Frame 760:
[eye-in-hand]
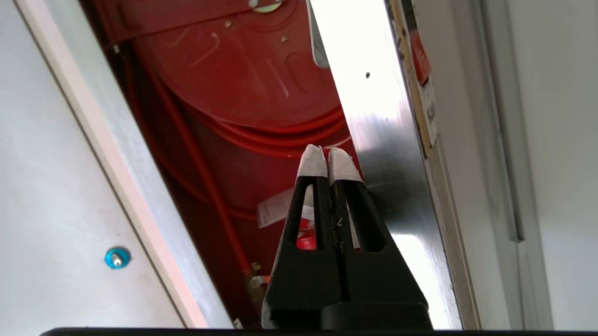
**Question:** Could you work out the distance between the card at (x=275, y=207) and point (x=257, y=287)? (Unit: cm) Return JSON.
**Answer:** {"answer_cm": 16.1}

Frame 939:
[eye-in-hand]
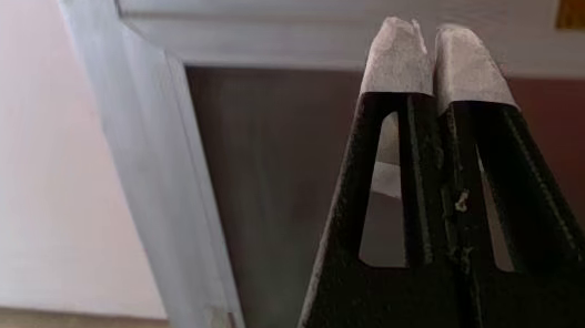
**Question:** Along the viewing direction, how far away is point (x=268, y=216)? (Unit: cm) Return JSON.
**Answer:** {"answer_cm": 57.8}

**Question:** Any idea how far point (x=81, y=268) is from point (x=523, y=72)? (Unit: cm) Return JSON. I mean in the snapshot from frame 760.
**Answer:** {"answer_cm": 93.7}

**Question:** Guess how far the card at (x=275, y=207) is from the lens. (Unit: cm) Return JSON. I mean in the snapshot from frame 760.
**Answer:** {"answer_cm": 58.6}

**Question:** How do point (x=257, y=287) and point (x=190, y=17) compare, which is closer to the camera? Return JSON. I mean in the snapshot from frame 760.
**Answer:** {"answer": "point (x=190, y=17)"}

